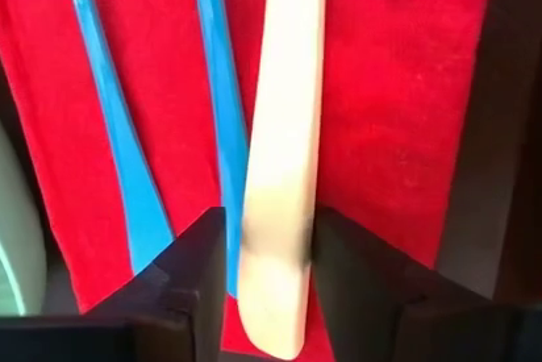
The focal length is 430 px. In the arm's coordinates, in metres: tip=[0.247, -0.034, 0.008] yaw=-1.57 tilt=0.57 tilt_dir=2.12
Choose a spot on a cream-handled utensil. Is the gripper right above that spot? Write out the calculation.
Cream-handled utensil: pixel (279, 149)
Spot straight below the gripper: (266, 222)
Error right in the picture ≈ 0.001 m
Error up in the picture ≈ 0.022 m
Picture right, in the arm's axes = (cos(yaw), sin(yaw)) = (cos(-1.57), sin(-1.57)) = (0.001, -1.000)
Picture up, in the arm's axes = (-sin(yaw), cos(yaw)) = (1.000, 0.001)
Move = error right * picture right + error up * picture up = 0.001 * (0.001, -1.000) + 0.022 * (1.000, 0.001) = (0.022, -0.001) m
Target = tip + move = (0.247, -0.034) + (0.022, -0.001) = (0.269, -0.035) m
Length of the move = sqrt(0.022^2 + (-0.001)^2) = 0.022 m
Lined up (within 0.02 m)? 0.022 >= 0.02, so no
